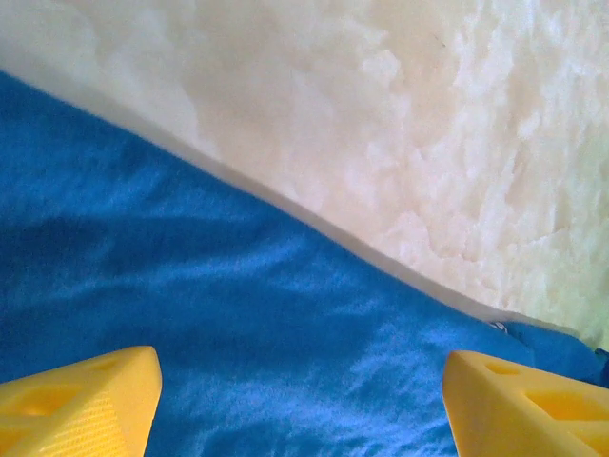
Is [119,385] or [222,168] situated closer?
[119,385]

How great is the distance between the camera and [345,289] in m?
0.155

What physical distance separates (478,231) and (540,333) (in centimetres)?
14.6

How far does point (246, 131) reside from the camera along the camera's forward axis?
125 millimetres

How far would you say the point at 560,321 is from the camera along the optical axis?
34.7cm

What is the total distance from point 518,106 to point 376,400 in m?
0.184

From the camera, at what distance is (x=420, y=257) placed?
19.7 centimetres

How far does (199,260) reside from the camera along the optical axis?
0.390 ft

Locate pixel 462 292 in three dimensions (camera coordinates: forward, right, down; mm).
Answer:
(231, 102, 38)

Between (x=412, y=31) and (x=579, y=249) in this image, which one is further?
(x=579, y=249)

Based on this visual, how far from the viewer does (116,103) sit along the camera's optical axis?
0.102m

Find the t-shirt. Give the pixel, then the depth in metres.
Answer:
[238,314], 0.132 metres

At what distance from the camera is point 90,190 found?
9.7 cm

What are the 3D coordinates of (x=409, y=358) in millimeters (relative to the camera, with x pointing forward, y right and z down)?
(187, 56, 64)

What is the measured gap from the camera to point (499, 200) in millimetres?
230

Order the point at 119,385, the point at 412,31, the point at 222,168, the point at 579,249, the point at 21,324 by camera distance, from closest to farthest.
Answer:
1. the point at 119,385
2. the point at 21,324
3. the point at 222,168
4. the point at 412,31
5. the point at 579,249

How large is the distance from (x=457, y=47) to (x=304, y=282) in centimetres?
13.3

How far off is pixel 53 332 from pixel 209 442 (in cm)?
6.8
